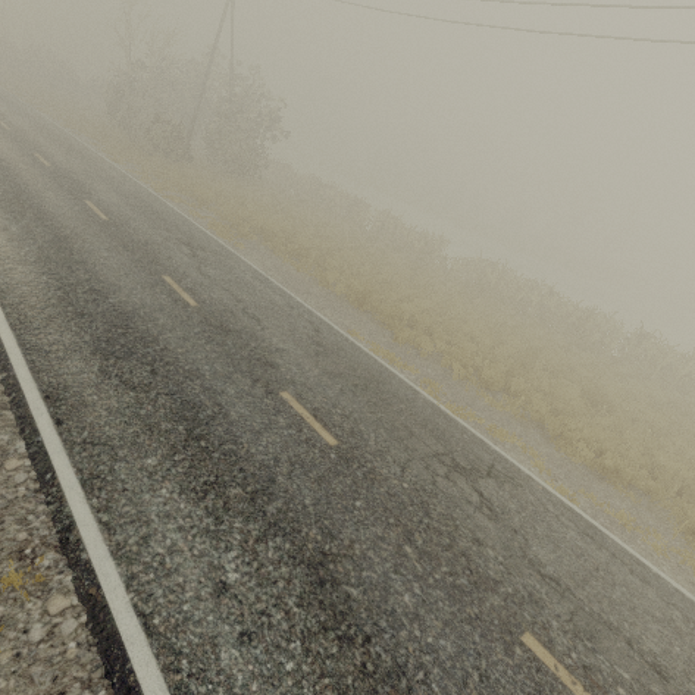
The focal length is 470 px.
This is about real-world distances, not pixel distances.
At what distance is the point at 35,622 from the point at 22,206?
12003 millimetres

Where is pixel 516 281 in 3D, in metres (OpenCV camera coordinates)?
(8.37, -3.35, 23.13)

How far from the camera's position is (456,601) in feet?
18.9

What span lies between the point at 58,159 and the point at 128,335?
47.3 ft

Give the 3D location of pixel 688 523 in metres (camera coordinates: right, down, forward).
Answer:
(6.59, 3.37, 9.38)

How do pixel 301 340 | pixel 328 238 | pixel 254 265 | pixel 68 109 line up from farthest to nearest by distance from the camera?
1. pixel 68 109
2. pixel 328 238
3. pixel 254 265
4. pixel 301 340

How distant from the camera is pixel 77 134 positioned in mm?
26277

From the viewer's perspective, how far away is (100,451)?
6053 millimetres

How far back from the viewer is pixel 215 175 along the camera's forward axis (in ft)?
91.9

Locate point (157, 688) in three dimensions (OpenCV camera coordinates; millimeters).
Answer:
(-1567, 2796, 4102)

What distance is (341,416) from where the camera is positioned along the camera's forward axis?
8518 millimetres

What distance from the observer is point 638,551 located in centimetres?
838

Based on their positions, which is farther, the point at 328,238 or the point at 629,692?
the point at 328,238

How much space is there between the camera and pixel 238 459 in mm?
6679

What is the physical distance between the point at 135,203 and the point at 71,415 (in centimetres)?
1240

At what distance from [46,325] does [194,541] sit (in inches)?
200

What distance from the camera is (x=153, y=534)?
17.4 feet

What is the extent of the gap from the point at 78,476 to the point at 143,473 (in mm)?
700

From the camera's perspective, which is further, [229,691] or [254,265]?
[254,265]

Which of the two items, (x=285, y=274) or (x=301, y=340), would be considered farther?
(x=285, y=274)

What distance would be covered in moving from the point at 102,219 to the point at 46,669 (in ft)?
40.9

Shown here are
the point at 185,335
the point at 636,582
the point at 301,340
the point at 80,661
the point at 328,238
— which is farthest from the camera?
the point at 328,238

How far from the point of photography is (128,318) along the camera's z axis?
9099mm
